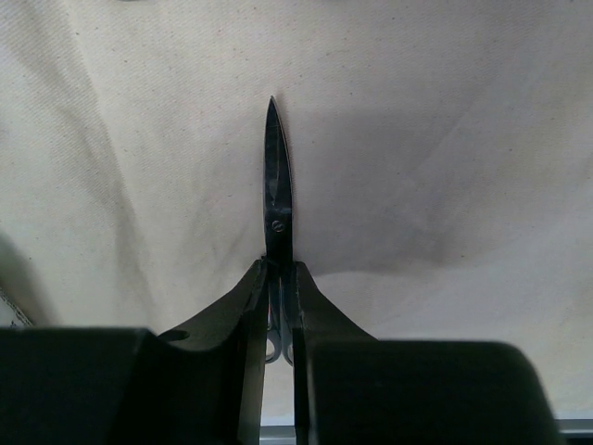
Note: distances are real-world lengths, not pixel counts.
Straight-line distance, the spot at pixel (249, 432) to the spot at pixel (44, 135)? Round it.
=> 11 centimetres
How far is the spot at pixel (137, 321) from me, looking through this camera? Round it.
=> 17 centimetres
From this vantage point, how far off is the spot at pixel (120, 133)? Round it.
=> 11 centimetres
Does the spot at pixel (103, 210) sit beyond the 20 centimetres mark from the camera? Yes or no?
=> no
